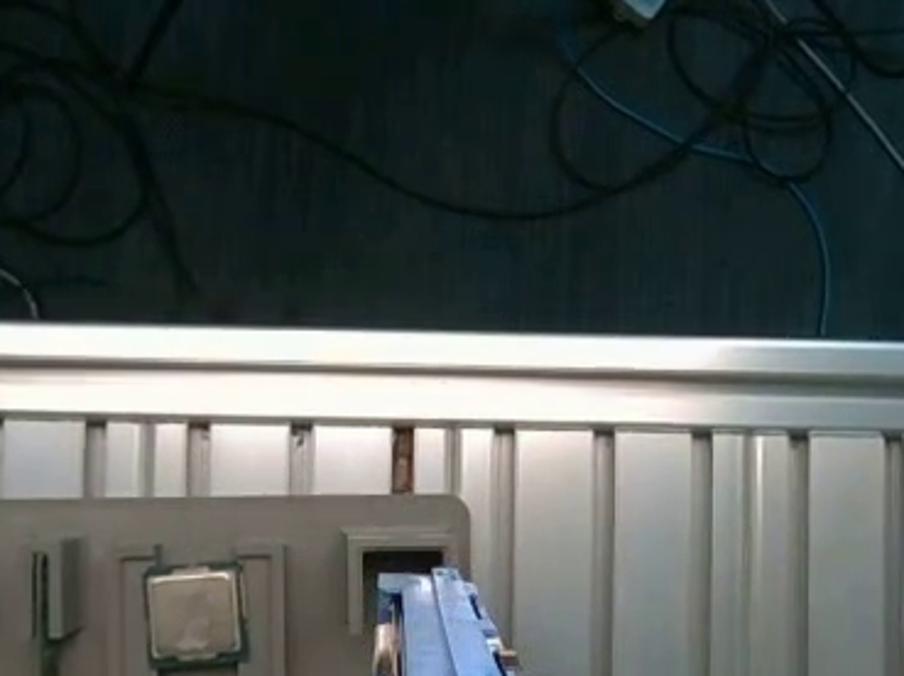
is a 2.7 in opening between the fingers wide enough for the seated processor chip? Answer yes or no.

yes

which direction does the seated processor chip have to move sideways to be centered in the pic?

right

